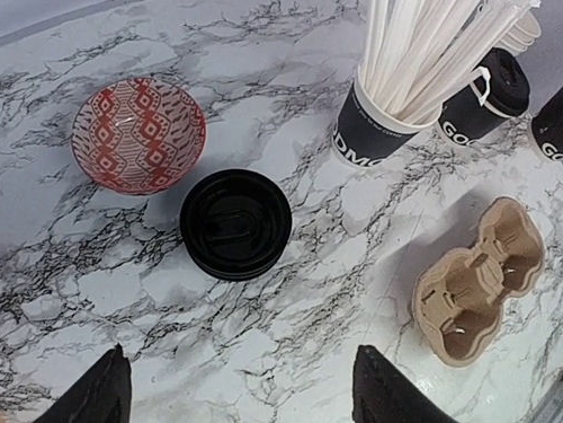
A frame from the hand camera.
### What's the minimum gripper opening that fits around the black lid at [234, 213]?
roughly 89mm

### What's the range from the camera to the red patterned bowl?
roughly 368mm

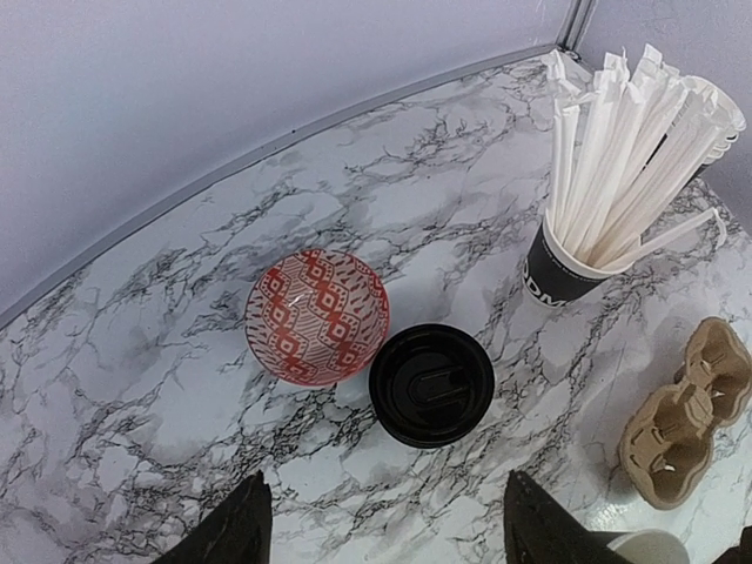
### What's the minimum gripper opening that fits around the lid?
roughly 90mm

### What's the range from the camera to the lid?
roughly 299mm

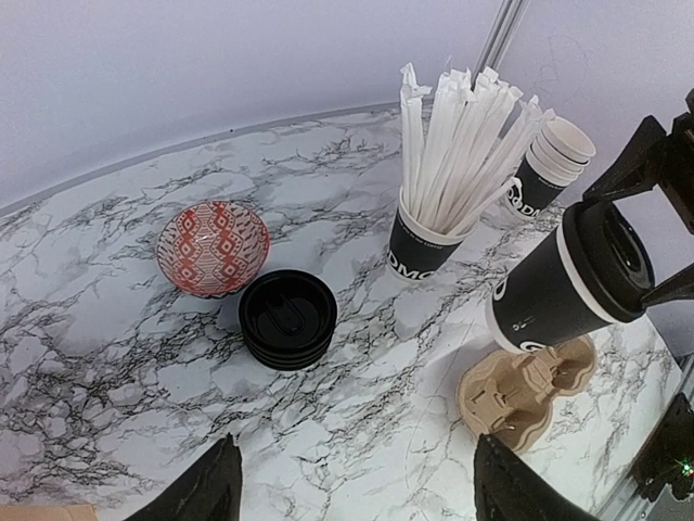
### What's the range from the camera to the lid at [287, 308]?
roughly 346mm

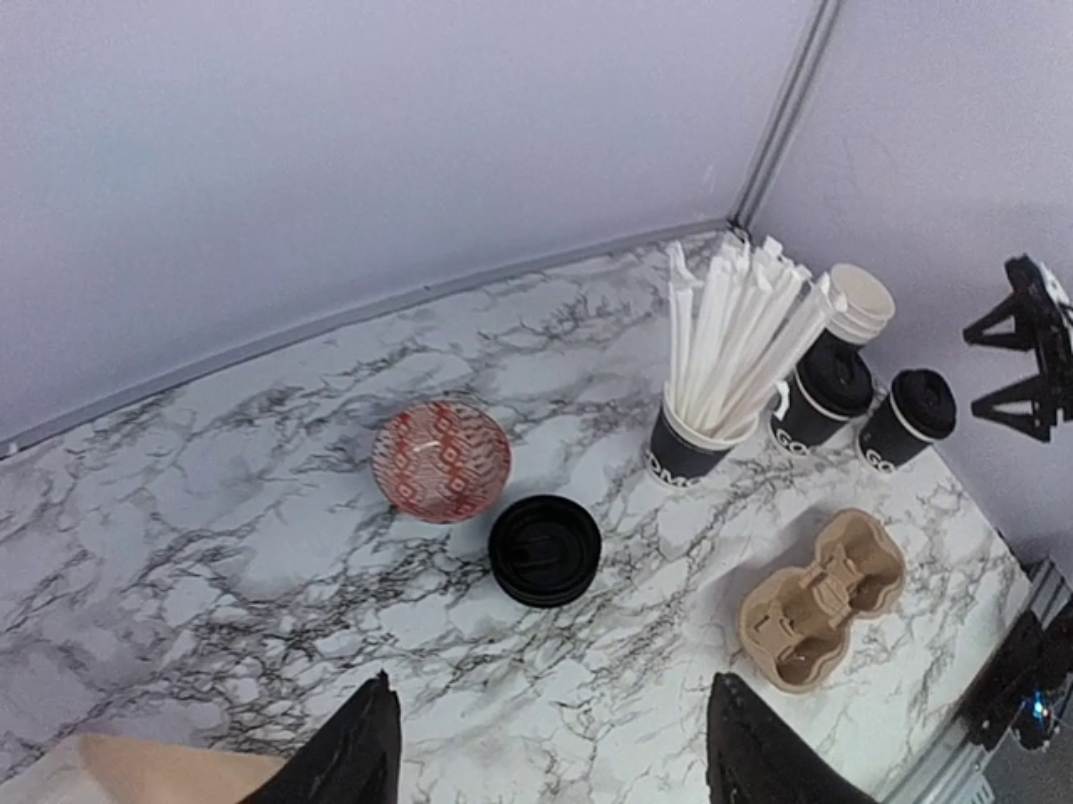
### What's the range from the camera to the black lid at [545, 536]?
roughly 468mm

